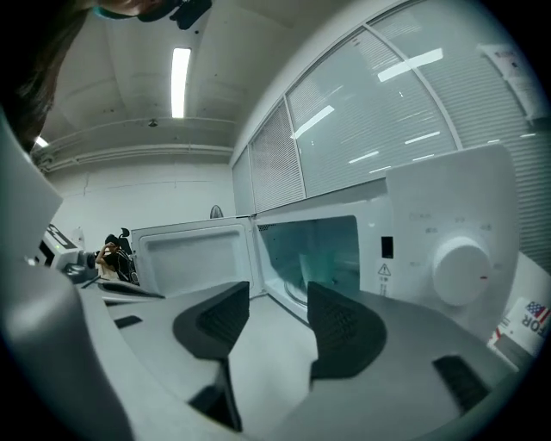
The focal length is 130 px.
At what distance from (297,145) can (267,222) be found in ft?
3.57

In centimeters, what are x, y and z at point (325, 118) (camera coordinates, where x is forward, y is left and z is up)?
(82.2, -38.7, 77.8)

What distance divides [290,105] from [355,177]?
3.437 feet

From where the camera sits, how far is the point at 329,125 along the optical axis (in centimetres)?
81.1

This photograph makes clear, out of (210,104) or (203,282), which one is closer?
(203,282)

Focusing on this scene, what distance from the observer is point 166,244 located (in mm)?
277

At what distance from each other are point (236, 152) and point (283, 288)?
2.85m

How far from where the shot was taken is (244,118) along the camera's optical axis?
205.2cm

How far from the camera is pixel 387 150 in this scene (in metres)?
0.54

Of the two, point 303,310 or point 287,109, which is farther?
point 287,109

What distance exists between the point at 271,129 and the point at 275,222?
5.361ft

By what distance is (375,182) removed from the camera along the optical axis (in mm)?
105

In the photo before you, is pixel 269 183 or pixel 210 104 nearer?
pixel 269 183

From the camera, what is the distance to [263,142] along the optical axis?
165.9cm

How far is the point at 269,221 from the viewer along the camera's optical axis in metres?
0.31

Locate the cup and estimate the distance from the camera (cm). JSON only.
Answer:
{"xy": [307, 269], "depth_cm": 26.8}

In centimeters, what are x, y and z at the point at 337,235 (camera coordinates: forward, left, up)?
(43.8, -22.3, -5.9)

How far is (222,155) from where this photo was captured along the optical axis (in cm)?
300.7
